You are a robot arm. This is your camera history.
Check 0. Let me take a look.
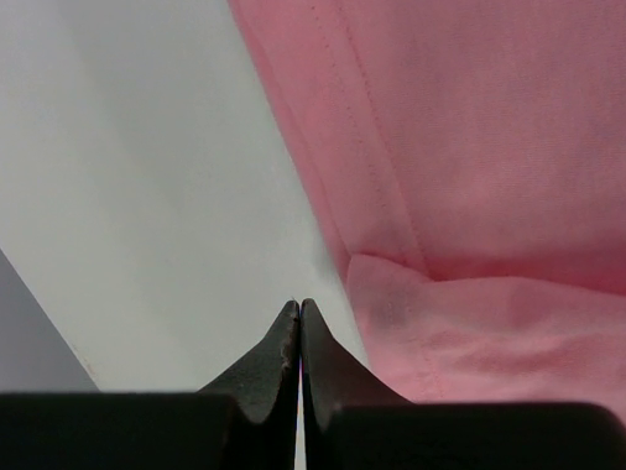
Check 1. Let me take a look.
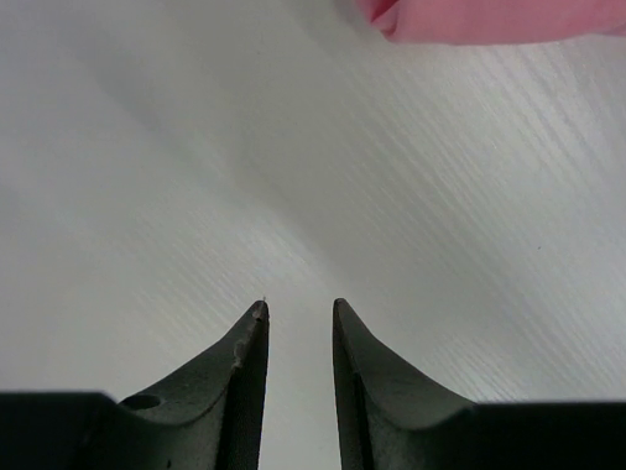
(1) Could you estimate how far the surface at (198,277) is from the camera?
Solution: 23.1 cm
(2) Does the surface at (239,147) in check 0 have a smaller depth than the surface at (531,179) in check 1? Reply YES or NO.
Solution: YES
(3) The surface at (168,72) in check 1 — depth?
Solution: 19.4 cm
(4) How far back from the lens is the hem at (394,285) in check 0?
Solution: 14.2 cm
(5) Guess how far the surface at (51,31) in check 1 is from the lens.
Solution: 18.6 cm
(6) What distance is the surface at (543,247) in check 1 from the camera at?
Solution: 23.3 cm
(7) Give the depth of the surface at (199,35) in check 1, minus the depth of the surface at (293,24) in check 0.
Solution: 6.4 cm
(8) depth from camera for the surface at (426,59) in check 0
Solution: 11.6 cm
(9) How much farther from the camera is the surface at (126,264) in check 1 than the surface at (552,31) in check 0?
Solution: 12.4 cm
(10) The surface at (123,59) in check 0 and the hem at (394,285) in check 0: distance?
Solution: 11.1 cm
